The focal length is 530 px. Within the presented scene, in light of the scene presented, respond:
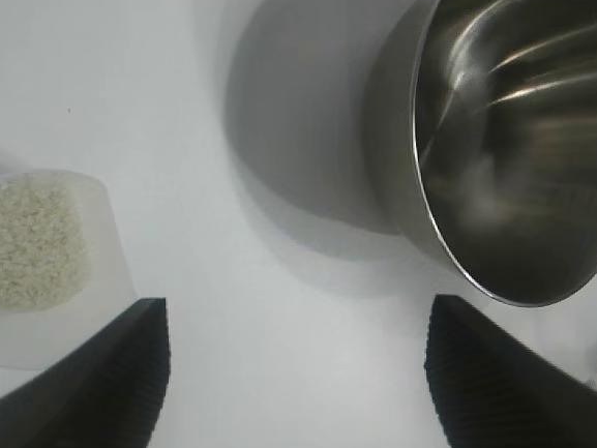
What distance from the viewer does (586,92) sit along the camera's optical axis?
1.067ft

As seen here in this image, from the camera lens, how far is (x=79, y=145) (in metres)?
0.257

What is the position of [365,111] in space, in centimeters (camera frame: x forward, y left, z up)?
(32.5, -4.1, 6.9)

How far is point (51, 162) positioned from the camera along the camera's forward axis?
251 millimetres

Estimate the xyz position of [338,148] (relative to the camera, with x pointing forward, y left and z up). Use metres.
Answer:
(0.333, -0.025, 0.047)

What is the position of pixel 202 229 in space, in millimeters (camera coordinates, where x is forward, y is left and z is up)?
(292, 52, -3)

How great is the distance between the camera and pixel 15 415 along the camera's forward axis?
7.6 centimetres

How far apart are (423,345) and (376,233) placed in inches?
3.73

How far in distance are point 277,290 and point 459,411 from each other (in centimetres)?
22.0

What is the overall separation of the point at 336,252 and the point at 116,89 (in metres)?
0.161

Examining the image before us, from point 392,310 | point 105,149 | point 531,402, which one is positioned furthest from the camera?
point 392,310

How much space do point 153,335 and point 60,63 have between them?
18.8cm

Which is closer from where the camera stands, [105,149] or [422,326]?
[105,149]

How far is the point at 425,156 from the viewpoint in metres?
0.351

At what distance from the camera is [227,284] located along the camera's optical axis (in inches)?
11.94

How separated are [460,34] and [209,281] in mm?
215

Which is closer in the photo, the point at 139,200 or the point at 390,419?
the point at 139,200

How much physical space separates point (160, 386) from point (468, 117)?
0.303m

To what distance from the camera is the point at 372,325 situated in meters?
0.363

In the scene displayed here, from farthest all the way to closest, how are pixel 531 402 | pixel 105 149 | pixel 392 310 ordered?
pixel 392 310 > pixel 105 149 > pixel 531 402

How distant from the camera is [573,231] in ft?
1.059

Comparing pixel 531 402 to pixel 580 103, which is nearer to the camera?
pixel 531 402

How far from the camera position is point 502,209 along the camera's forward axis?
35.5 cm
